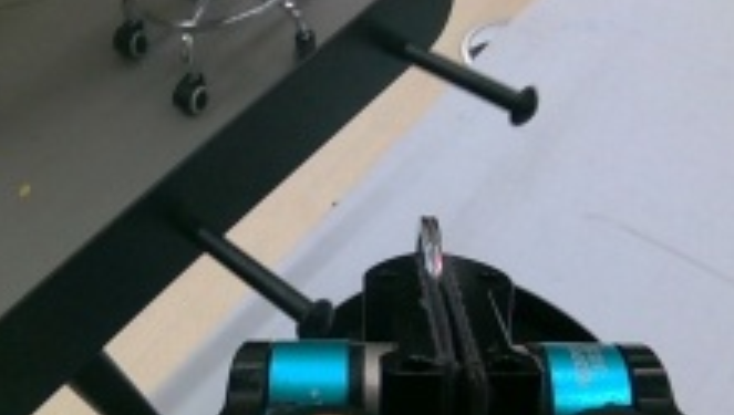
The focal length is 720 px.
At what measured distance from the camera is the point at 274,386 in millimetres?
86

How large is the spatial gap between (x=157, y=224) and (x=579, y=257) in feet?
0.819

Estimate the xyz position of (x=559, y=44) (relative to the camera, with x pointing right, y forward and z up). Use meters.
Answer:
(0.114, 0.440, 0.095)

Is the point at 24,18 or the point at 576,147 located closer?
the point at 576,147

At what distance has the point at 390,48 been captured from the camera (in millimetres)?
183

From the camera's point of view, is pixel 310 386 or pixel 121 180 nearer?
pixel 310 386

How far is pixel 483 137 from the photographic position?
15.79 inches

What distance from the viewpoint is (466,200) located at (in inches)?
14.80

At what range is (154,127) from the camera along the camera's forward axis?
4.501ft

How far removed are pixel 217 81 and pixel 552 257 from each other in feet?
3.827

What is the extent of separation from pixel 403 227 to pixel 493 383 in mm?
288

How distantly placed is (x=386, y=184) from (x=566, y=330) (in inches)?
5.10

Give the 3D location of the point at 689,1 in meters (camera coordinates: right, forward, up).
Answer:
(0.196, 0.453, 0.124)

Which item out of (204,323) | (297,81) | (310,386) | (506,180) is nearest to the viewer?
(310,386)

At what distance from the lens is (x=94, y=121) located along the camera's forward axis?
1.397 m

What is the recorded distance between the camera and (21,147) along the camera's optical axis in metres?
1.370

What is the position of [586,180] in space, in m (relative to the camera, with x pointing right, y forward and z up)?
(0.114, 0.378, 0.013)

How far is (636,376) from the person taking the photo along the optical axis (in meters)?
0.084

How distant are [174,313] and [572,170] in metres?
0.219

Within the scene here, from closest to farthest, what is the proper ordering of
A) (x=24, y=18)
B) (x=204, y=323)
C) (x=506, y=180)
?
(x=204, y=323)
(x=506, y=180)
(x=24, y=18)

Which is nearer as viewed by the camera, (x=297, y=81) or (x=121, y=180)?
(x=297, y=81)

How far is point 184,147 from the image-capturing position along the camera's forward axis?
133.8cm

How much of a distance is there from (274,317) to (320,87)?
0.197m
